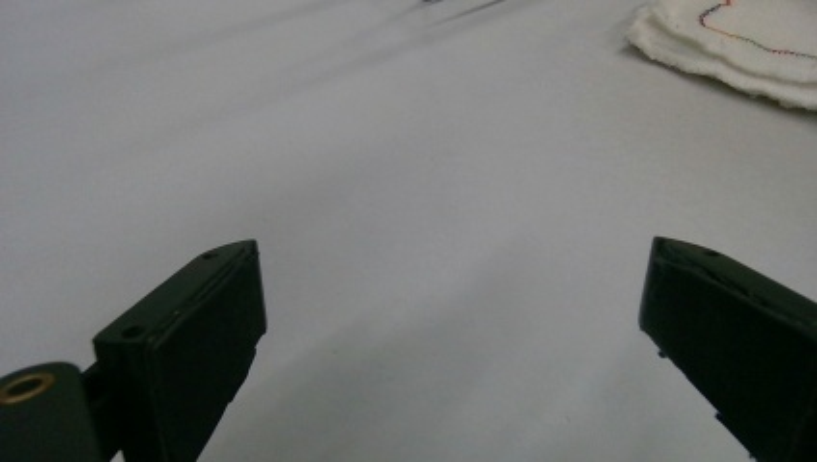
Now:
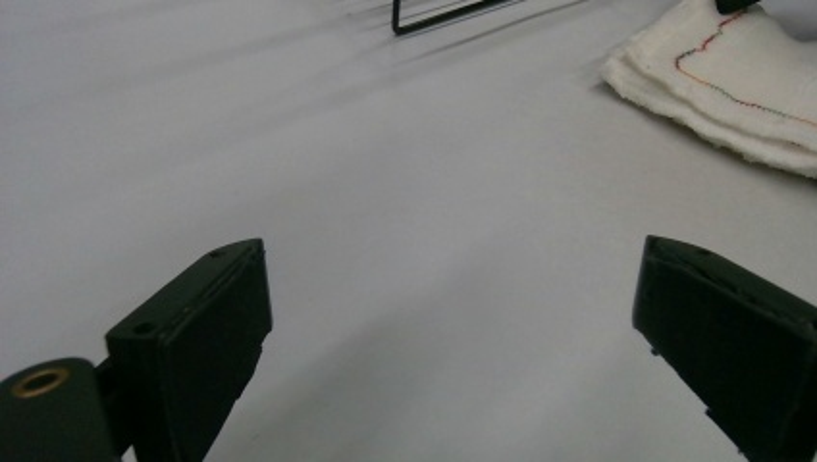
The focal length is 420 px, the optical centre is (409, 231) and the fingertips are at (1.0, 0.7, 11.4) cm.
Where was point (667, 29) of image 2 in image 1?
out of view
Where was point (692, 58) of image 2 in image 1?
[717, 14]
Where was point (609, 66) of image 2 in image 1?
[636, 28]
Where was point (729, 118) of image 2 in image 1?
[765, 69]
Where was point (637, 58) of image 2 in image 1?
[665, 19]
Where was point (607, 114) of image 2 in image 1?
[638, 77]
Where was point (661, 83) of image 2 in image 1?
[693, 42]
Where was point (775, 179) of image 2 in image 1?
[812, 121]
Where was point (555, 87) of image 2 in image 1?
[584, 51]
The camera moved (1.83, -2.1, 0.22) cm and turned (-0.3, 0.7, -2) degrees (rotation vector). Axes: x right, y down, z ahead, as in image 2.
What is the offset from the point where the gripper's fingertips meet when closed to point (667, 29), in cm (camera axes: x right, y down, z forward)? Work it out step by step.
In image 1: out of view, so can't triangulate
Estimated depth ≈ 26.1 cm
Right of the camera ≈ 16.3 cm
Down from the camera ≈ -12.7 cm
Offset = (right, down, depth) − fingertips = (16.3, -12.7, 26.1) − (1.0, 0.7, 11.4) = (15.3, -13.4, 14.7) cm
Between the fingers? no
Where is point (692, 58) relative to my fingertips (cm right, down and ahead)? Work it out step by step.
In image 1: (717, 14)
Lens distortion: small
With the camera's turn undone = (717, 14) rotated by (0.3, -0.7, 2) degrees = (717, 24)
Parallax in y = 24 − 58 = -34 px
Pixels from centre = 24 − 231 = -207 px
Depth = (focal length × move down − pixels from centre × move ahead) / parallax = (420 × (-2.1) − (-207) × 0.22) / (-34) = (-882 − (-45.54)) / (-34) = -836.46 / (-34) = 24.6 cm
Right of the camera ≈ 16.8 cm
Down from the camera ≈ -10.3 cm
Offset = (right, down, depth) − fingertips = (16.8, -10.3, 24.6) − (1.0, 0.7, 11.4) = (15.8, -11.0, 13.2) cm
Between the fingers? no
